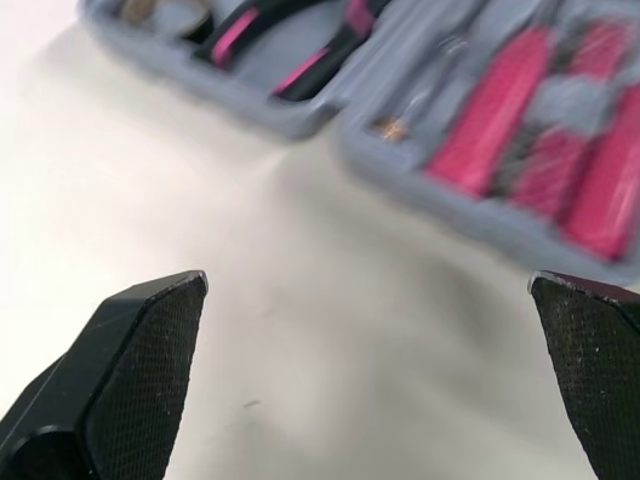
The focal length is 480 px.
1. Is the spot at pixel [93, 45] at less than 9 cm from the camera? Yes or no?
No.
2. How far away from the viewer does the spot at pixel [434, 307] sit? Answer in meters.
About 0.165 m.
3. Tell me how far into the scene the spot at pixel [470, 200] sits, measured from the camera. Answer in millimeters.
About 168 mm.
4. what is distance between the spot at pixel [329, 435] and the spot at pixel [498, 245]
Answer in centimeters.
About 8.9 cm.
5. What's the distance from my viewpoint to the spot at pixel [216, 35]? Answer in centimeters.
About 20.3 cm.
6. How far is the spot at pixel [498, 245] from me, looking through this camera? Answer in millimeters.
About 172 mm.
